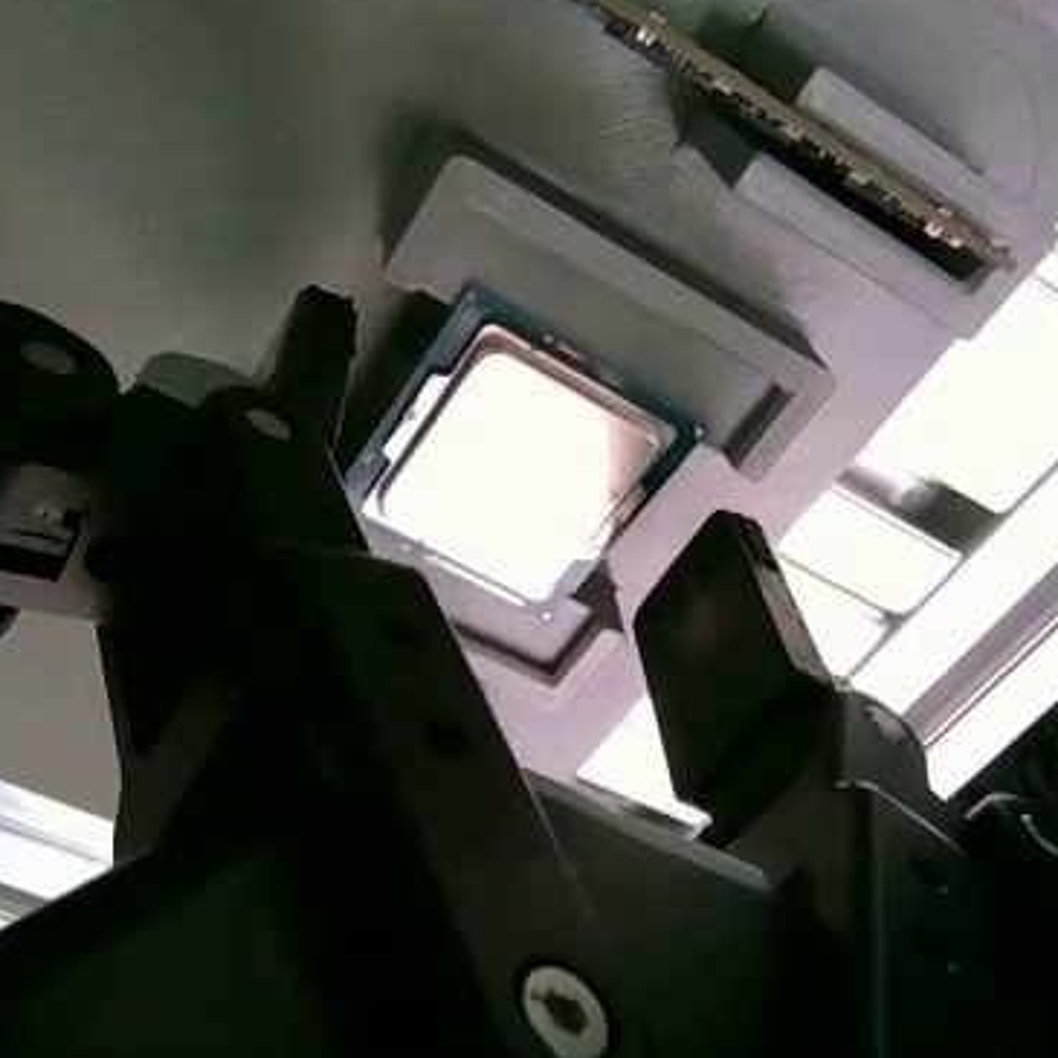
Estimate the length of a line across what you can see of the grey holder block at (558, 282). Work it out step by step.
Real size ≈ 5.9 cm
Endpoints: (416, 205), (811, 419)
Size in pixels = √((811 − 416)² + (419 − 205)²) = 449 px
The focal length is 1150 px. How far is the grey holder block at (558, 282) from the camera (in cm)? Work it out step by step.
Depth = focal length × real size / size in pixels = 1150 × 5.9 / 449 = 15.1 cm
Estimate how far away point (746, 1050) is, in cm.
7.4
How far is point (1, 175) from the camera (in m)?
0.14
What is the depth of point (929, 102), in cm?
14.0
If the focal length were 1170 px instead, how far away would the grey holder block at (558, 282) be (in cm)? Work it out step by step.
Depth = focal length × real size / size in pixels = 1170 × 5.9 / 449 = 15.4 cm
